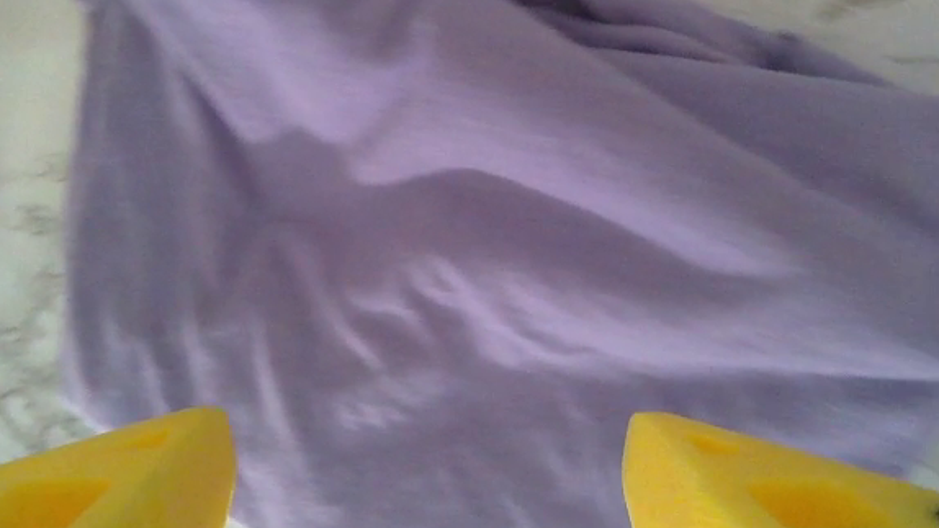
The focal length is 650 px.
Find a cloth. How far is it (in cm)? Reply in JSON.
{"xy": [437, 201], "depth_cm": 16.5}
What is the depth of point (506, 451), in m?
0.178
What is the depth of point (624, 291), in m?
0.143
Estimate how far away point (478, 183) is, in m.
0.157
